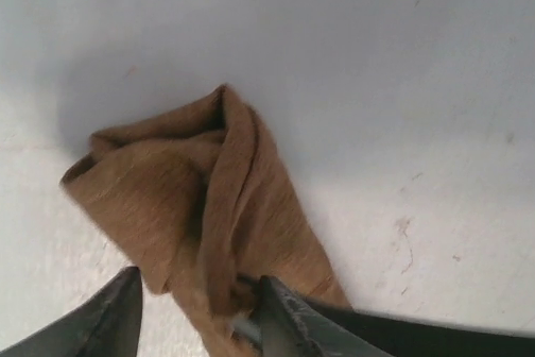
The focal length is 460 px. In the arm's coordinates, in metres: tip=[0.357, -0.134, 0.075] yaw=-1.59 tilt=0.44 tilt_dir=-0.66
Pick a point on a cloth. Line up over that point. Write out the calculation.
Cloth: pixel (179, 185)
Where the gripper would land: (198, 284)
Offset right in the picture ~ 0.001 m
Offset up in the picture ~ 0.025 m
Picture right, in the arm's axes = (cos(yaw), sin(yaw)) = (cos(-1.59), sin(-1.59)) = (-0.019, -1.000)
Picture up, in the arm's axes = (-sin(yaw), cos(yaw)) = (1.000, -0.019)
Move = offset right * picture right + offset up * picture up = 0.001 * (-0.019, -1.000) + 0.025 * (1.000, -0.019) = (0.025, -0.001) m
Goal = tip + move = (0.357, -0.134) + (0.025, -0.001) = (0.382, -0.135) m
Distance to move = sqrt(0.025**2 + (-0.001)**2) = 0.025 m
Lined up to begin with (within 0.02 m)? 0.025 >= 0.02, so no
